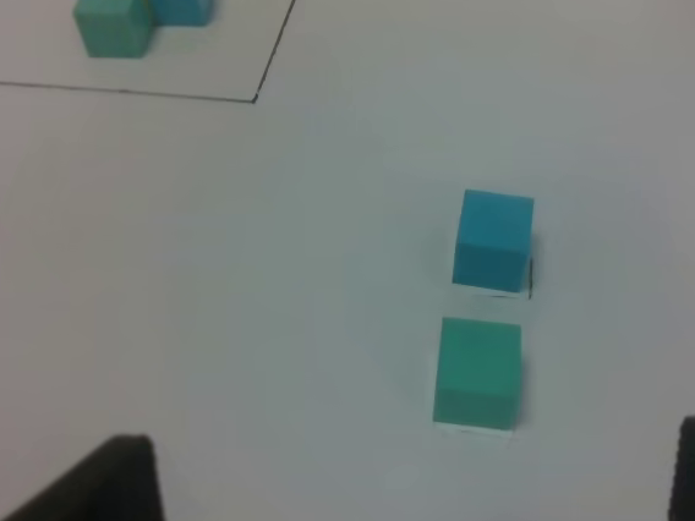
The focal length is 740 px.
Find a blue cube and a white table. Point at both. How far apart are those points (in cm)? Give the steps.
Blue cube: at (493, 237), depth ≈ 41.2 cm
White table: at (299, 286), depth ≈ 43.9 cm
Gap across the image ≈ 11.4 cm
Depth gap = 43.9 − 41.2 = 2.7 cm
Straight-line distance = √(gap across the image² + depth gap²) = √(11.4² + 2.7²) = 11.7 cm
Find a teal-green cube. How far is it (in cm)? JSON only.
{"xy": [480, 374], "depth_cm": 36.0}
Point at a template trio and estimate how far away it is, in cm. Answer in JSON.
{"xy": [118, 22], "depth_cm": 54.7}
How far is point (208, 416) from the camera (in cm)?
38.6
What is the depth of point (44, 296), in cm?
43.3
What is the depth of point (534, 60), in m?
0.573
